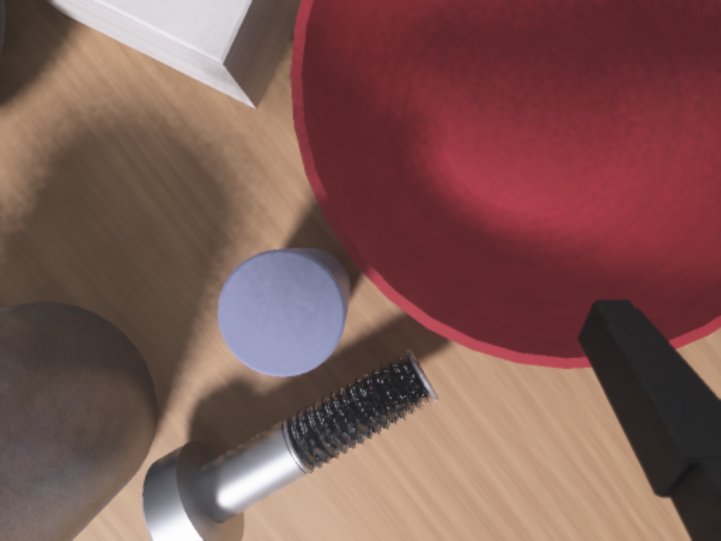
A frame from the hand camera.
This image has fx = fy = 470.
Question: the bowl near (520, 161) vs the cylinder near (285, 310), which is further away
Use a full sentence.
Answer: Between the cylinder near (285, 310) and the bowl near (520, 161), the one that lies farther from the camera is the bowl.

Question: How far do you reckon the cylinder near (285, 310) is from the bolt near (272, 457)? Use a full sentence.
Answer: The direct distance between the cylinder near (285, 310) and the bolt near (272, 457) works out to 6.2 cm.

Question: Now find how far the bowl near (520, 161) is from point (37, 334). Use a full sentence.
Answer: As the crow flies, point (37, 334) to the bowl near (520, 161) is 16.6 cm.

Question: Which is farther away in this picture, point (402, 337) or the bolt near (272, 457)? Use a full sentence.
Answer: Checking point (402, 337) against the bolt near (272, 457), the farther from the camera turns out to be point (402, 337).

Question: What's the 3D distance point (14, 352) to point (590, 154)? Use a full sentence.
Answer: Measured point to point, point (14, 352) and point (590, 154) are 19.0 cm apart.

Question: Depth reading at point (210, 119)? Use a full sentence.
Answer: Along the camera's viewing axis, point (210, 119) is 17.2 cm out.

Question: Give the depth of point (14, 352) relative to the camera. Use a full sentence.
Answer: Seen from the camera, point (14, 352) lies at a depth of 12.6 cm.

